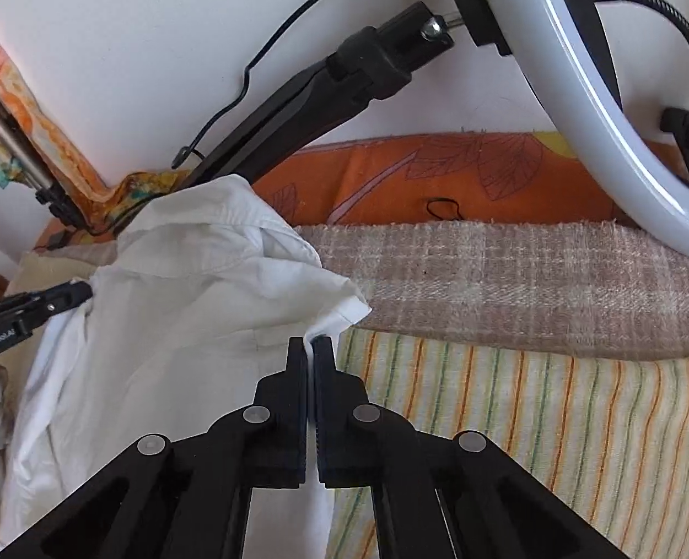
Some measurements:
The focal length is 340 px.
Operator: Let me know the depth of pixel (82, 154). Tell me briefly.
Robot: It's about 262 mm away.
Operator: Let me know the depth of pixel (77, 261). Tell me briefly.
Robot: It's about 265 mm away.
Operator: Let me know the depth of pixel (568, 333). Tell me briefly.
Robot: It's about 105 mm away.
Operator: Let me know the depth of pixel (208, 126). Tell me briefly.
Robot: It's about 187 mm away.
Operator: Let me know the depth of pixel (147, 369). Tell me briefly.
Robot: It's about 152 mm away.
